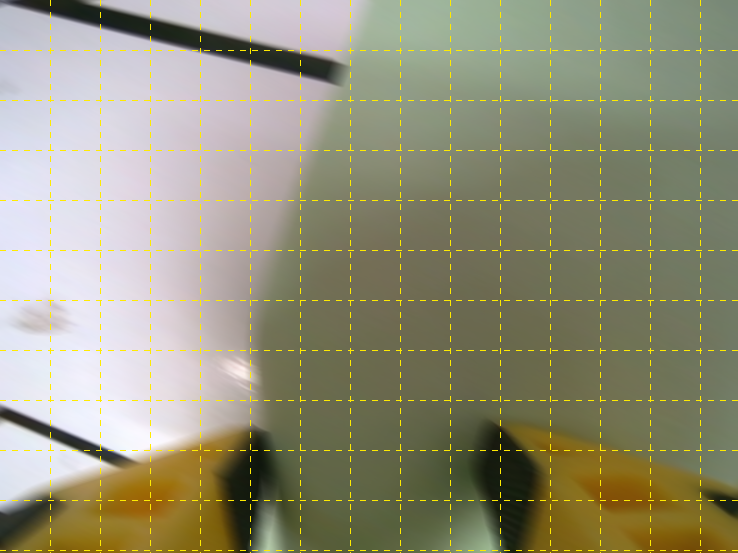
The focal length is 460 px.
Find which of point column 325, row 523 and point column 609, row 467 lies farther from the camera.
Point column 325, row 523.
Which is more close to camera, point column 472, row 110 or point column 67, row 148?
Point column 472, row 110.
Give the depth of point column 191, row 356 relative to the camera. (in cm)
10.4 centimeters.
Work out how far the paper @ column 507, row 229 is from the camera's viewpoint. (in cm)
8.2 centimeters.
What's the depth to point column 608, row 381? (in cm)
8.4 centimeters.
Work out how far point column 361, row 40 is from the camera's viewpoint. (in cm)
8.2 centimeters.
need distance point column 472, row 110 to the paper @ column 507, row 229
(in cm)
2.2 centimeters.
